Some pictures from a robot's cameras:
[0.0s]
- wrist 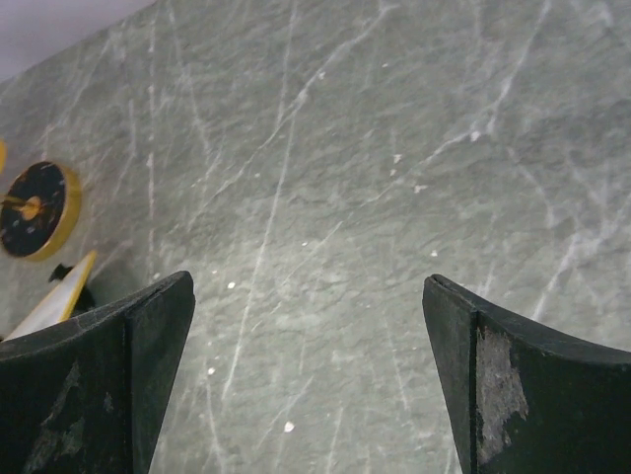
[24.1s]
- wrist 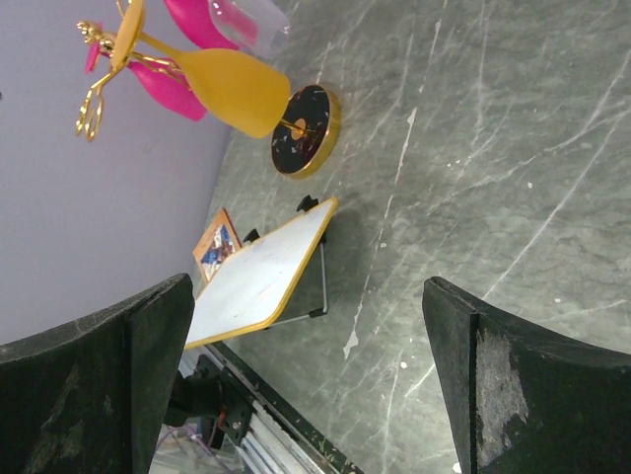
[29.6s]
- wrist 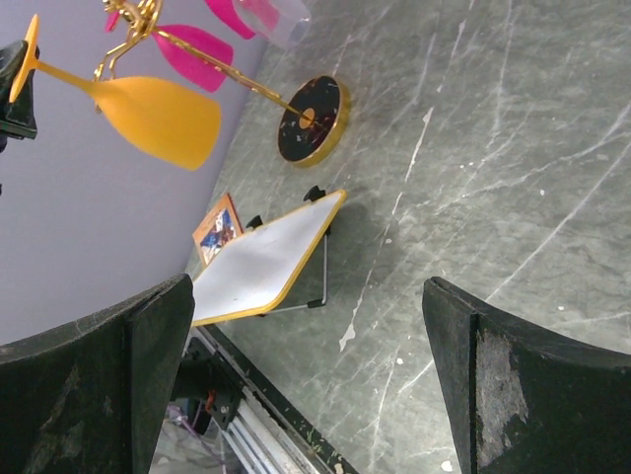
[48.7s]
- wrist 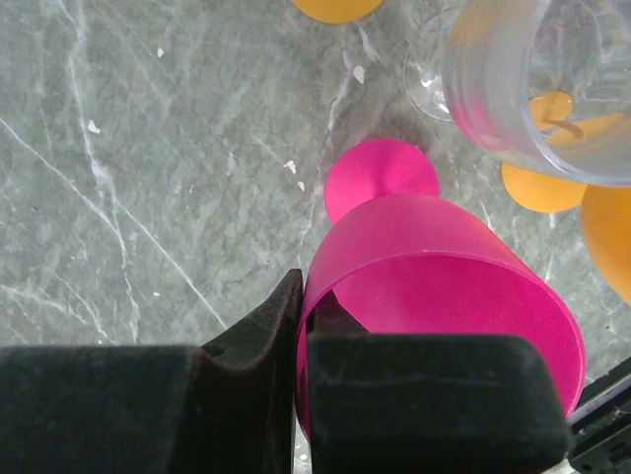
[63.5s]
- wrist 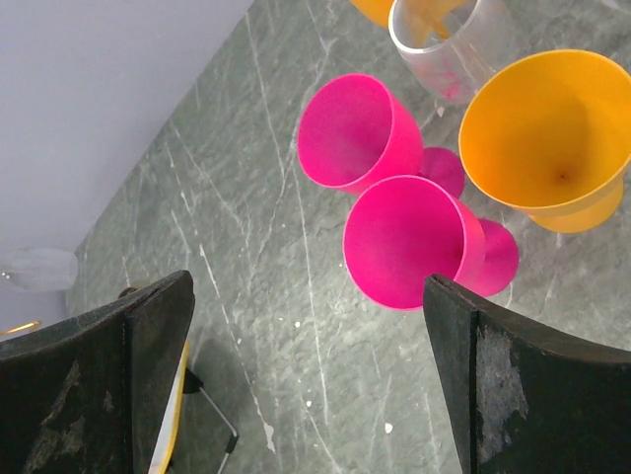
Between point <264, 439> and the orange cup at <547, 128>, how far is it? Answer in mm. Estimated: 471 millimetres.
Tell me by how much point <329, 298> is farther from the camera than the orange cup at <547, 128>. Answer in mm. Approximately 213 millimetres.
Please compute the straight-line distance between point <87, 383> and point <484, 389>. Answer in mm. That's roughly 92 millimetres.
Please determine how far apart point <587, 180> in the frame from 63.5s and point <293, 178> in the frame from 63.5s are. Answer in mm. 339 millimetres
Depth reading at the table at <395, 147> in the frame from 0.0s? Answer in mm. I'd say 402 millimetres.
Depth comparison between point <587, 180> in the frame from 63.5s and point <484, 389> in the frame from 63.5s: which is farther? point <587, 180> in the frame from 63.5s
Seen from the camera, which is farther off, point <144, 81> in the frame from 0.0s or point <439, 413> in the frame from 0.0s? Probably point <144, 81> in the frame from 0.0s.
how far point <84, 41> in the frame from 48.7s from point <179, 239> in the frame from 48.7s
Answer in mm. That's roughly 150 millimetres.
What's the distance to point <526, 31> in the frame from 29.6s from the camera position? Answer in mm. The depth is 414 millimetres.
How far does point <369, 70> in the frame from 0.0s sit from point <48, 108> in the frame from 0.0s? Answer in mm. Roughly 561 millimetres.
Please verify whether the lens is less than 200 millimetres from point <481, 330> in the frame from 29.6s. yep
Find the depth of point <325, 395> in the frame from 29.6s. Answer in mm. The depth is 487 millimetres.
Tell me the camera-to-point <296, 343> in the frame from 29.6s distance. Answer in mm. About 548 millimetres from the camera.
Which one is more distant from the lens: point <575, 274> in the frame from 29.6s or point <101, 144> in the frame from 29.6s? Point <101, 144> in the frame from 29.6s is further.
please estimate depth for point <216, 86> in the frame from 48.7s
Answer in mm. 261 millimetres or so.
